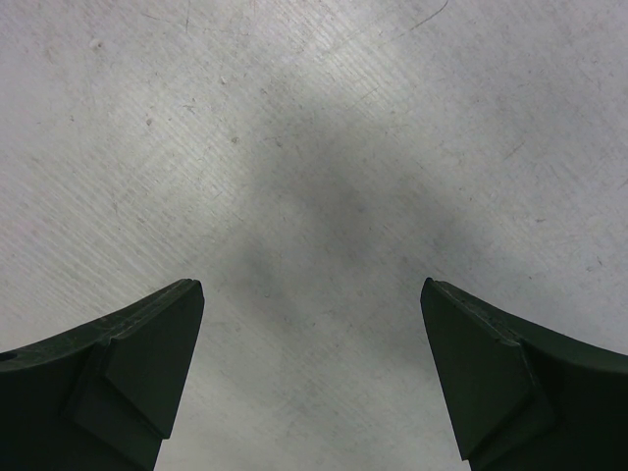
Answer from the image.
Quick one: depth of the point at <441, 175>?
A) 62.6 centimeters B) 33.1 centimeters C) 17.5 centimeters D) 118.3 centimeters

C

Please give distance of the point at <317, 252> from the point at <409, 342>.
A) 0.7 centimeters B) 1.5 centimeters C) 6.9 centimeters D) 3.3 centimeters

C

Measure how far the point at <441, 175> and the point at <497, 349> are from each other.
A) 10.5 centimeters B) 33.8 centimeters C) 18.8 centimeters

A

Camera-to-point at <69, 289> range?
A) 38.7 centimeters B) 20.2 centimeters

B

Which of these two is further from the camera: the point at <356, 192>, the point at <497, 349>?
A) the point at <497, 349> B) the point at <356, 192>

B

